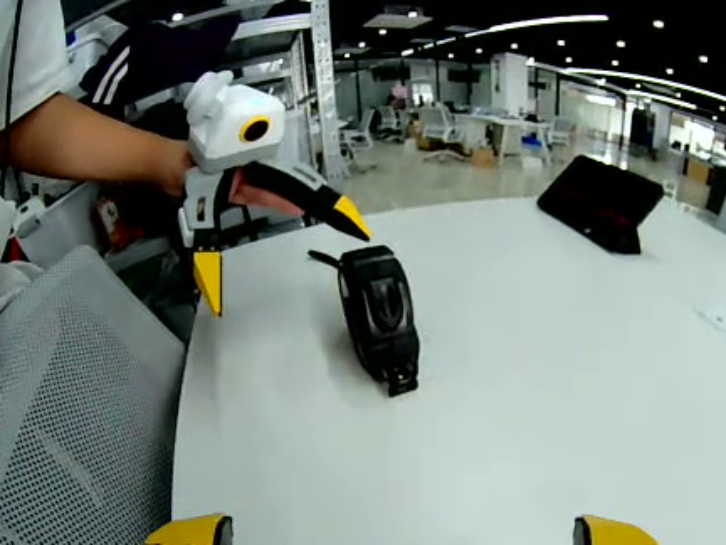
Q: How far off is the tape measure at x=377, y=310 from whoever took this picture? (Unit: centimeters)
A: 24.6 cm from the camera.
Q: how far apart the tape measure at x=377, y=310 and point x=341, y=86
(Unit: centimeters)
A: Approximately 561.9 cm.
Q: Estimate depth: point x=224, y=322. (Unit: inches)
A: Roughly 14.4 in.
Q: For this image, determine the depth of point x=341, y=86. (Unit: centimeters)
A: That's 501.9 cm.
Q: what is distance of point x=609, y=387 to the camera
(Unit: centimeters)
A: About 22.2 cm from the camera.
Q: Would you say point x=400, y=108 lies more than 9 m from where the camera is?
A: Nope
